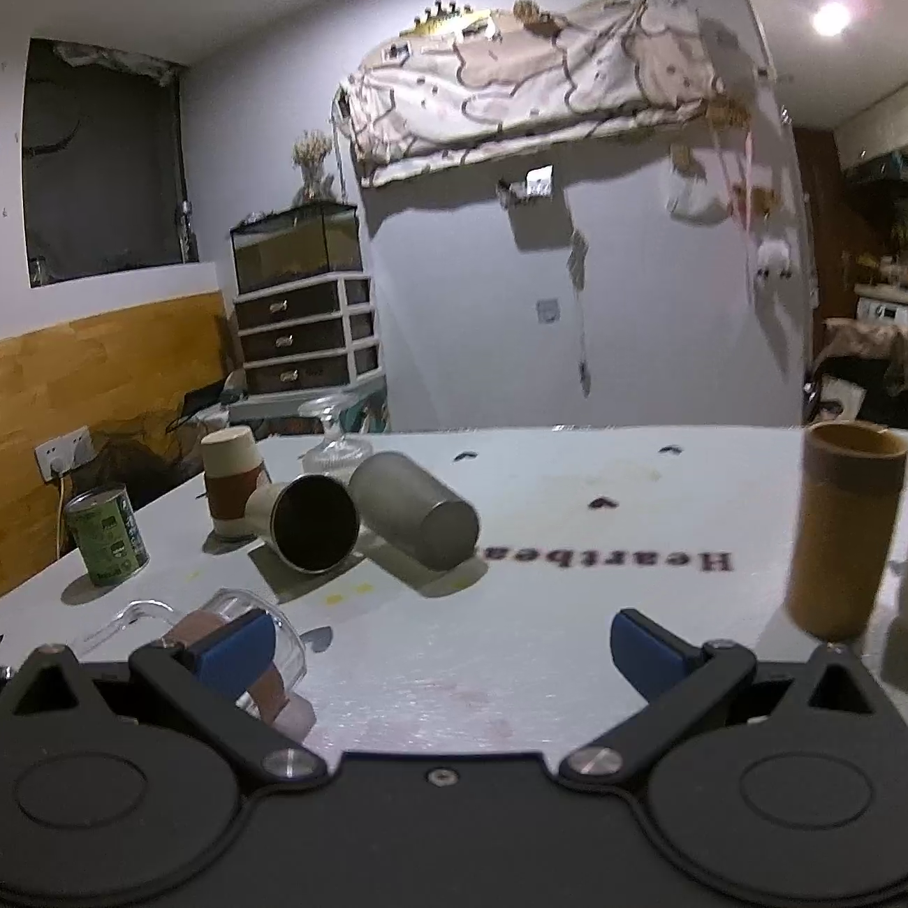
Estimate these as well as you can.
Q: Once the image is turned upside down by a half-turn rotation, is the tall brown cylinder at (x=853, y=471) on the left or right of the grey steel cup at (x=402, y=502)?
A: left
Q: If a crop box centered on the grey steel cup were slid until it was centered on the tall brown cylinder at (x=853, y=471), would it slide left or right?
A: right
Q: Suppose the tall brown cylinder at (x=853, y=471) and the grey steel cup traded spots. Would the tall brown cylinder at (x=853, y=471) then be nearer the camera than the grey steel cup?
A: no
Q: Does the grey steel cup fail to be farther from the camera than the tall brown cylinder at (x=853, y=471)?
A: no
